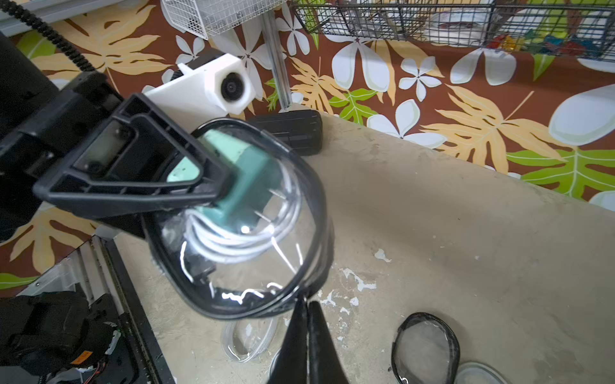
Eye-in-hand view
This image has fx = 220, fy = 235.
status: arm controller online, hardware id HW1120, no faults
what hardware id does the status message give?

the hardware id is HW1120.

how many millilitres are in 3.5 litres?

there are 3500 millilitres in 3.5 litres.

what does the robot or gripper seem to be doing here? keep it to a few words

picking up and sorting cables

Checking: how far is the mint plug located at x=245, y=173 from my camera right now (centimeters)?

about 10.4 cm

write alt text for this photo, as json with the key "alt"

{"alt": "a black gripper holding a bundle of black and white cable with a pale green piece, above a worn beige table by a leafy patterned wall"}

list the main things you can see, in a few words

gripper, cables, small white camera, wire baskets, table, floral backdrop

